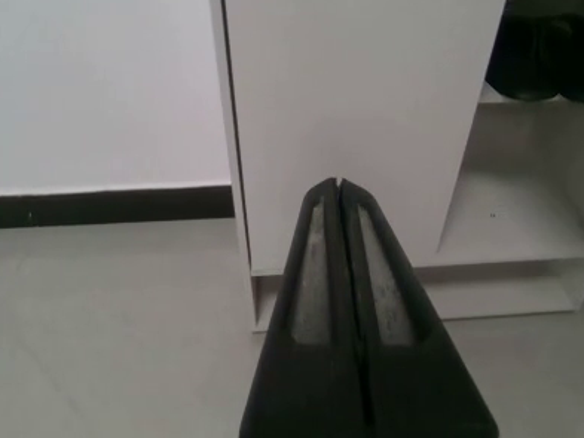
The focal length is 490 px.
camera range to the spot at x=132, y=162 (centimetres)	79.3
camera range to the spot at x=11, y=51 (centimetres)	66.1
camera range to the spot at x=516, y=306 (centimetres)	71.9
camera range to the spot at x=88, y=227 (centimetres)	85.6
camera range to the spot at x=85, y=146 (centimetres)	76.8
